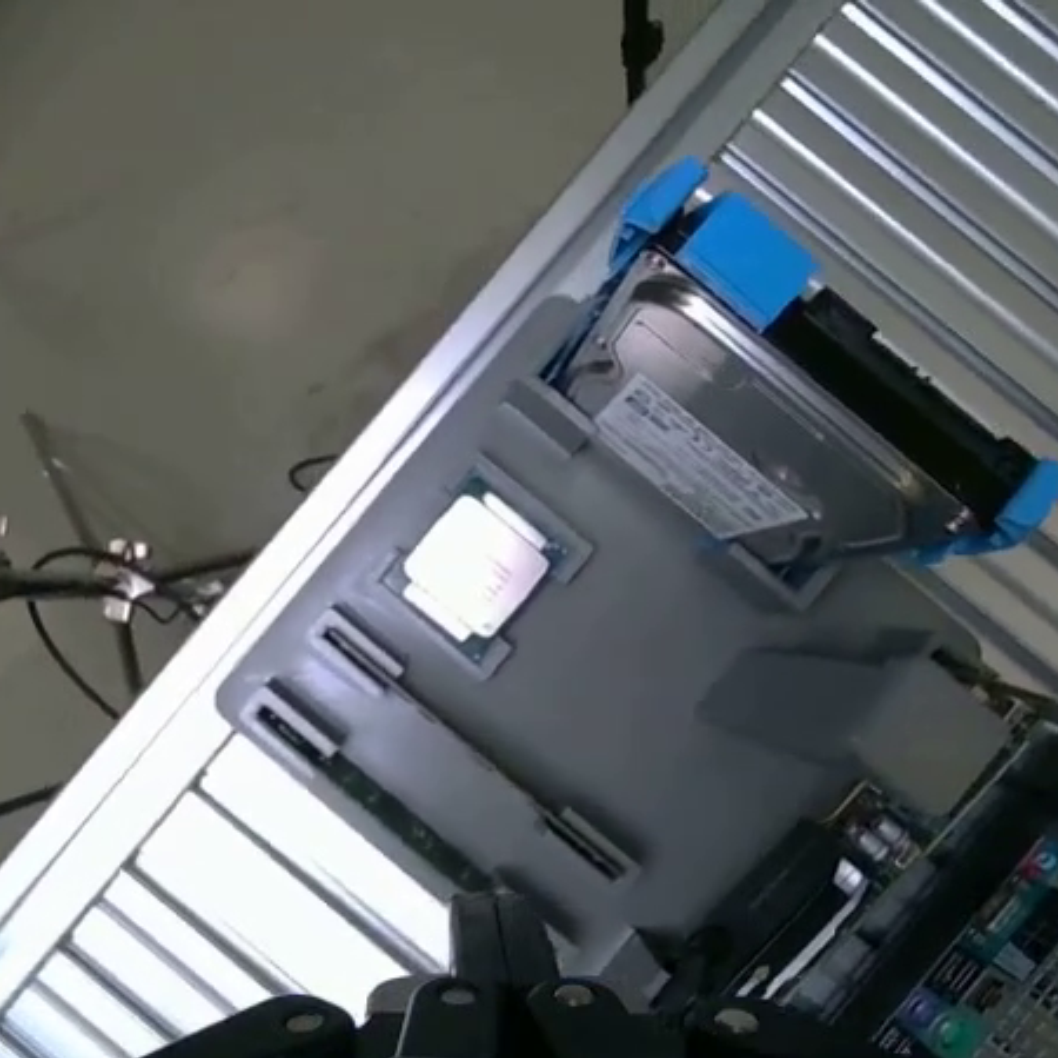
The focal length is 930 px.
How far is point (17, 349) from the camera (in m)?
1.23
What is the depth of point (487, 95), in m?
1.25
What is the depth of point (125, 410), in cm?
122.6
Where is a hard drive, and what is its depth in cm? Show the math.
Position in the image: (690, 393)
Endpoints: (598, 322), (877, 554)
Size in the image = √((877 - 598)² + (554 - 322)²) = 363 px
True size ≈ 9.8 cm
Depth = focal length × true size / size in the image = 930 × 9.8 / 363 = 25.1 cm
